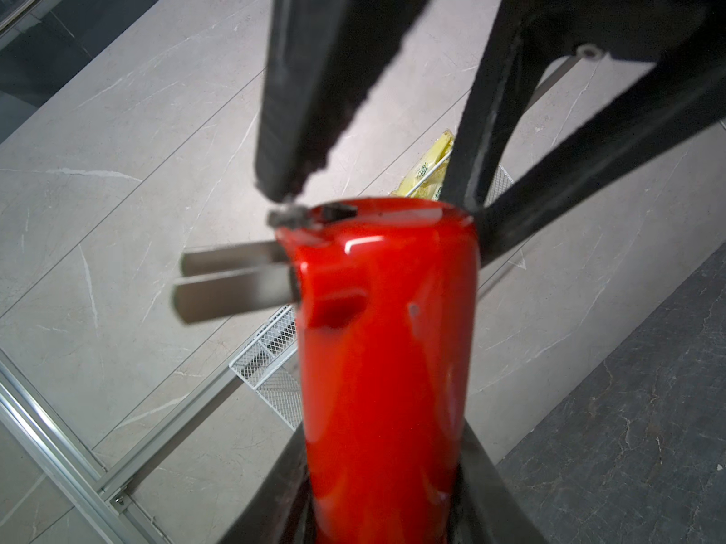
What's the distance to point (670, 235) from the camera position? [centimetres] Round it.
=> about 49 cm
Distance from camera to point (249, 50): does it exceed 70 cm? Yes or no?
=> no
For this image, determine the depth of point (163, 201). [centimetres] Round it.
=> about 54 cm
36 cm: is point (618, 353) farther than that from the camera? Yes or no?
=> yes
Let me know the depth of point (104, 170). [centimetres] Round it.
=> about 54 cm
